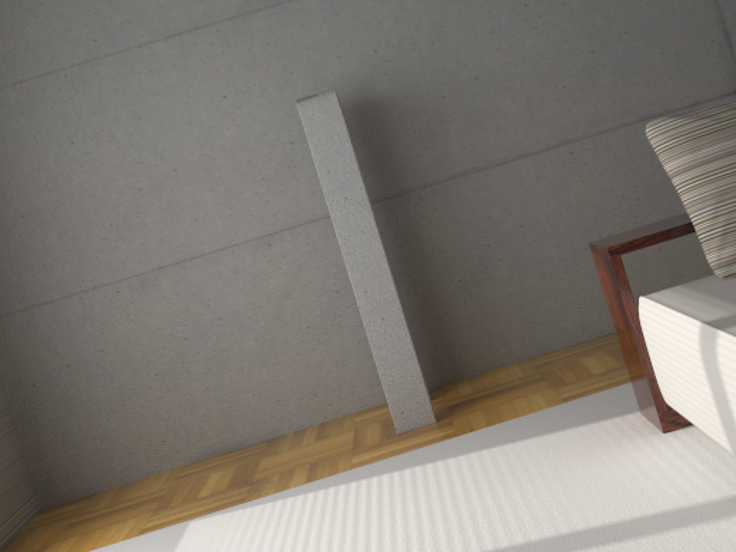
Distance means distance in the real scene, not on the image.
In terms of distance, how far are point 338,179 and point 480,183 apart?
122cm

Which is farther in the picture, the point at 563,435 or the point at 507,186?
the point at 507,186

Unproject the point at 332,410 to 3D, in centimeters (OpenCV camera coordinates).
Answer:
(-19, 74, 705)

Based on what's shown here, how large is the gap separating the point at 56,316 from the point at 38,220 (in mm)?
542

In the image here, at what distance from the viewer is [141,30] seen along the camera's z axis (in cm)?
690

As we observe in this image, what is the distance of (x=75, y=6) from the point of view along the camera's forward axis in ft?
22.6

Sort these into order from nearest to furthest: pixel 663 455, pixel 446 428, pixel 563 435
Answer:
pixel 663 455, pixel 563 435, pixel 446 428

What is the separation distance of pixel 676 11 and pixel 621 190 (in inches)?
41.6

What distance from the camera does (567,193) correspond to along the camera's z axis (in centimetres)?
695

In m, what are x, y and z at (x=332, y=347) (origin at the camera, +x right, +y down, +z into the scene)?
(-0.19, 0.39, 7.02)

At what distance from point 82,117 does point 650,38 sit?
3.22m

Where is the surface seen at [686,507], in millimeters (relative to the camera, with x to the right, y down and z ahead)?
(949, 687, 3755)

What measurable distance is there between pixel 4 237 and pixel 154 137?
3.26 ft

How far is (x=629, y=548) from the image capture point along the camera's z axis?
3.57 metres

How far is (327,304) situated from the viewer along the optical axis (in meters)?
7.00

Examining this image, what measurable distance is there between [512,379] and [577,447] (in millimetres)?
1748

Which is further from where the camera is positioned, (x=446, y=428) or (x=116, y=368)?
(x=116, y=368)

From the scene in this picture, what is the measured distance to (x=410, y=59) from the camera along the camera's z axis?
689 cm

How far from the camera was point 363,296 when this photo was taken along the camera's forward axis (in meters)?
6.04

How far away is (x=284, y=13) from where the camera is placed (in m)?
6.88

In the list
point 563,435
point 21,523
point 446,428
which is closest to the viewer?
point 563,435

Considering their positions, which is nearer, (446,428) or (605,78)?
(446,428)

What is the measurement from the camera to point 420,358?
23.0ft
